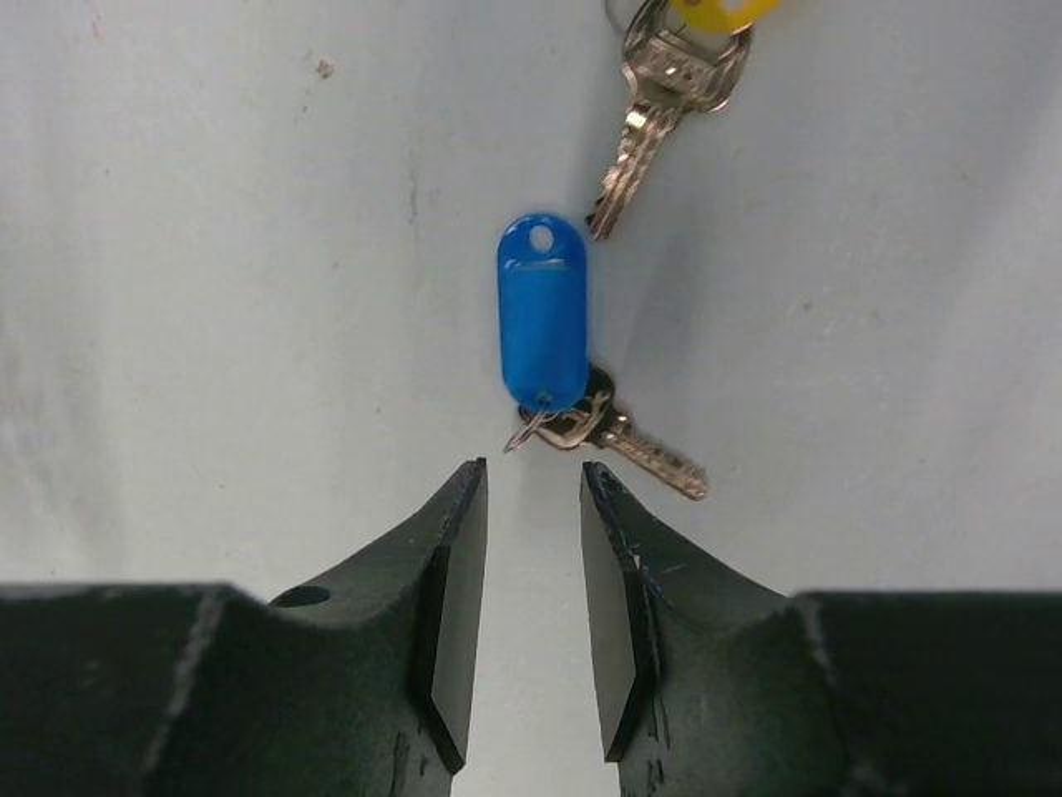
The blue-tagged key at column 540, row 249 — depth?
Around 6.0 inches.
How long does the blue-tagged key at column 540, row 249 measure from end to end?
Around 2.0 inches.
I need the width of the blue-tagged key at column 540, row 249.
Around 0.8 inches.
